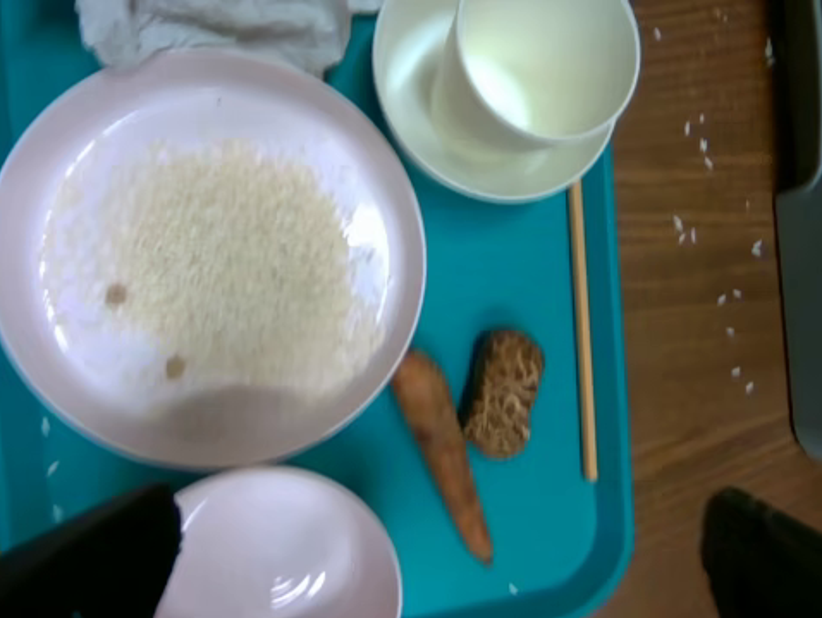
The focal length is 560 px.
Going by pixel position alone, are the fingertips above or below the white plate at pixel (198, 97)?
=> Below
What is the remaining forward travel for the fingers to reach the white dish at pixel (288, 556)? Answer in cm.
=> 12.1 centimeters
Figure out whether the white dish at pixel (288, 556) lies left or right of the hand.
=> Left
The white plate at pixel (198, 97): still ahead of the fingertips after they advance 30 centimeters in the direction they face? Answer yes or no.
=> No
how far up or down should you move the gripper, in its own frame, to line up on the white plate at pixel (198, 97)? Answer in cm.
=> 4.8 centimeters up
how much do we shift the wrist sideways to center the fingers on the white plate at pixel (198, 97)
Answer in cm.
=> 11.1 centimeters left
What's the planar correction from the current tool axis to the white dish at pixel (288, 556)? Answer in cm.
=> 7.6 centimeters left / 15.6 centimeters down
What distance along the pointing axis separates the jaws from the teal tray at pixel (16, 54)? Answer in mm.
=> 200 millimeters
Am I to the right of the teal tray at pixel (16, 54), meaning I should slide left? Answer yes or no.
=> Yes
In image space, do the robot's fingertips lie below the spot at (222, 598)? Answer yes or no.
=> No
